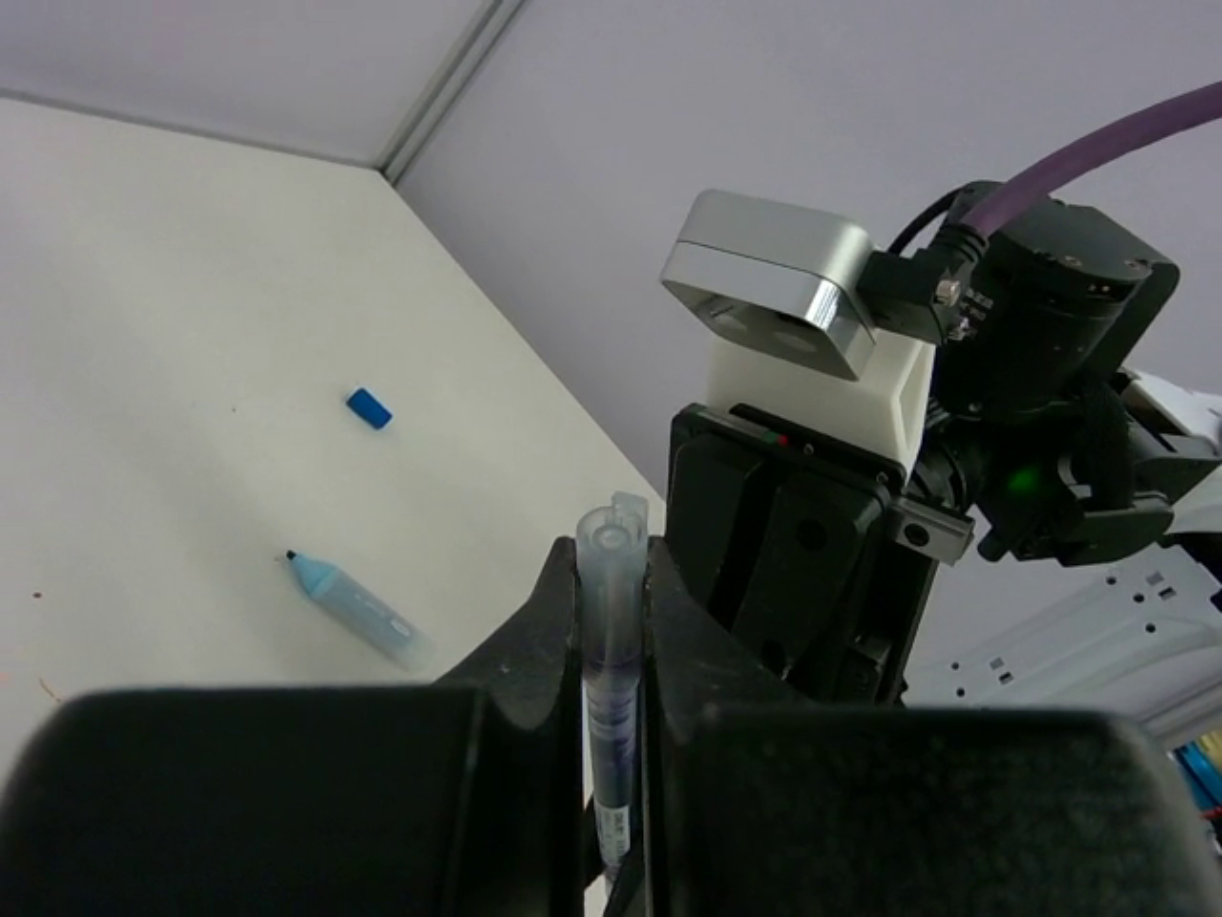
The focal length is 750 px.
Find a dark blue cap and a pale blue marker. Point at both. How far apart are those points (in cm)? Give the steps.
Dark blue cap: at (363, 402), depth ≈ 54.8 cm
Pale blue marker: at (337, 593), depth ≈ 41.9 cm
Difference in the image plane ≈ 12.1 cm
Depth difference = 54.8 − 41.9 = 12.9 cm
Distance = √(difference in the image plane² + depth difference²) = √(12.1² + 12.9²) = 17.7 cm
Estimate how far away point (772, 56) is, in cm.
74.3
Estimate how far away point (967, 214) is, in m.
0.151
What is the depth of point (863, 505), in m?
0.173
